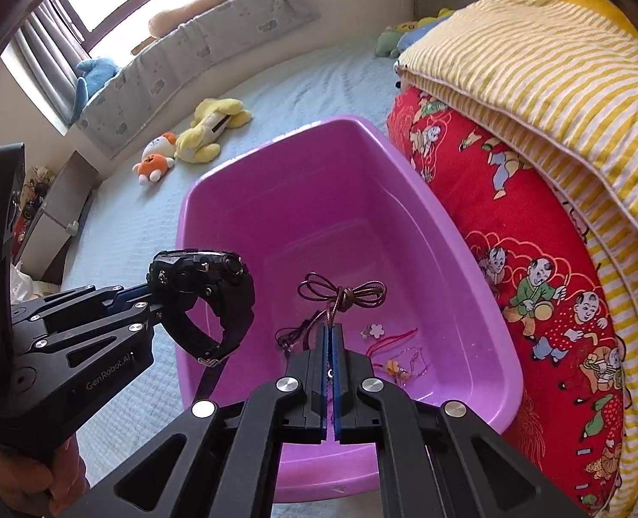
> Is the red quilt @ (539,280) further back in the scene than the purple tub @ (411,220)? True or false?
False.
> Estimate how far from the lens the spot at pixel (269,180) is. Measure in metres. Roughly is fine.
Maybe 0.33 metres.
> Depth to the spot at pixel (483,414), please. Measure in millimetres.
About 127 millimetres from the camera.
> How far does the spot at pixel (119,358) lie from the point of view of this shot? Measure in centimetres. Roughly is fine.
The camera is 8 centimetres from the spot at pixel (119,358).
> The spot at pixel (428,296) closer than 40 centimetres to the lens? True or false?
True.
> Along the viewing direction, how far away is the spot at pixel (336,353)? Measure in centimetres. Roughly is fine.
The depth is 10 centimetres.
